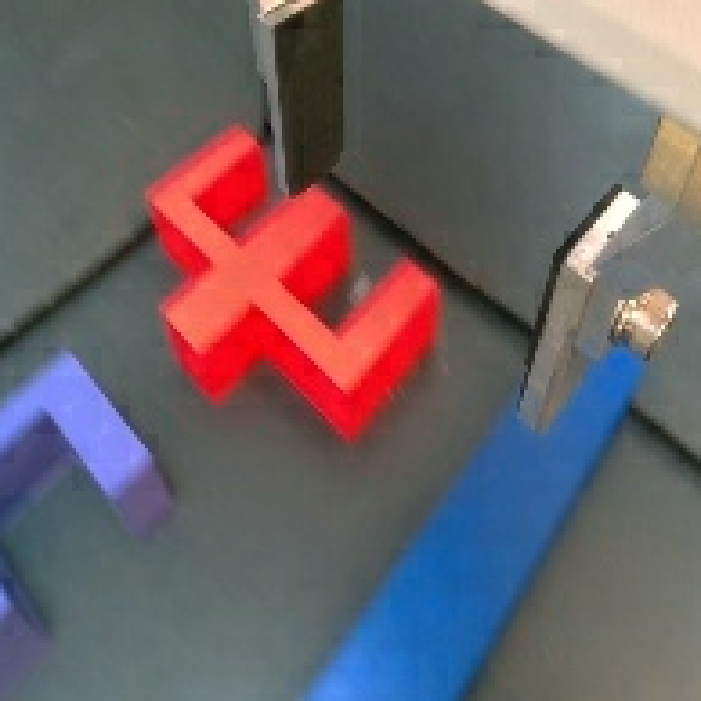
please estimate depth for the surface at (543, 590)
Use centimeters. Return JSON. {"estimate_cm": 23}
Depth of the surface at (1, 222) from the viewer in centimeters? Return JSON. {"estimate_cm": 31}
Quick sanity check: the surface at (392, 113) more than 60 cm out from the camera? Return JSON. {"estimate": false}
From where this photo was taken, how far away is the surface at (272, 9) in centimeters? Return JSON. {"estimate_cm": 13}
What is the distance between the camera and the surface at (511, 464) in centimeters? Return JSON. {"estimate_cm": 22}
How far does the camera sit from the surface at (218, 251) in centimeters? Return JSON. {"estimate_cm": 30}
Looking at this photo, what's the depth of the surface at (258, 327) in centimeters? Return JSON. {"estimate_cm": 29}
